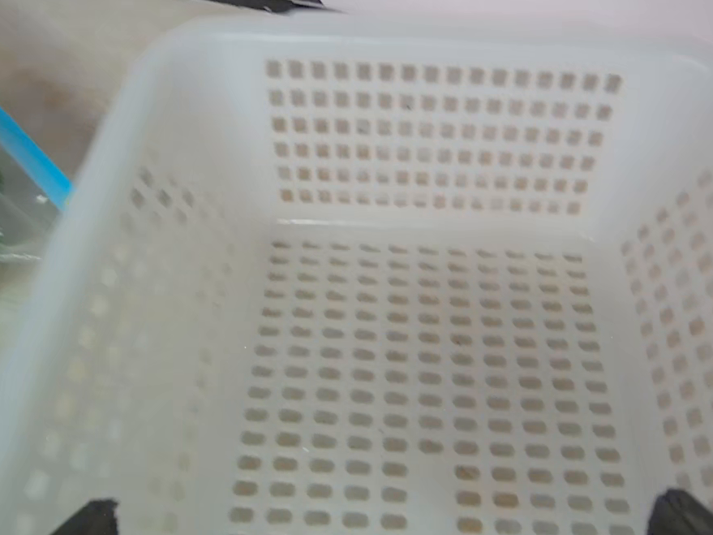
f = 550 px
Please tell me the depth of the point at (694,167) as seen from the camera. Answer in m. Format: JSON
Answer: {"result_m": 0.232}
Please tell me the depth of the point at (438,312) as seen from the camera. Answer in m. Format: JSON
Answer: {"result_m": 0.282}
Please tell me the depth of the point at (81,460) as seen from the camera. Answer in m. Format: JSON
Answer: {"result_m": 0.182}
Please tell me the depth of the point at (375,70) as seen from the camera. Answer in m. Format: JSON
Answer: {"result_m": 0.242}
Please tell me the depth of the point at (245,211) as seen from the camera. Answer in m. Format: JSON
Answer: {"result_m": 0.283}
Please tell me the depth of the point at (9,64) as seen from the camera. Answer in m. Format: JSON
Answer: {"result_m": 0.377}
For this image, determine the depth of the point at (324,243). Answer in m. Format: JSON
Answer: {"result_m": 0.295}
